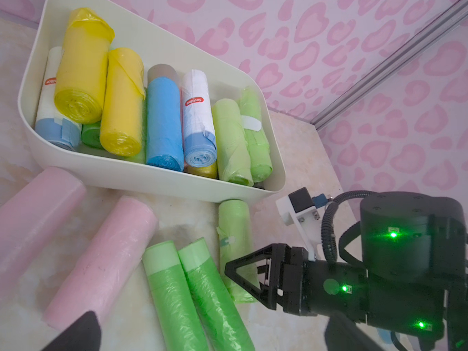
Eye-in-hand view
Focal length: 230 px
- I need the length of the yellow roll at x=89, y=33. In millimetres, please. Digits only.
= 129
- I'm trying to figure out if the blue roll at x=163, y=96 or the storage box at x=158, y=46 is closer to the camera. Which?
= blue roll
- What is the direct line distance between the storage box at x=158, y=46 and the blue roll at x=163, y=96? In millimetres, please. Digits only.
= 144
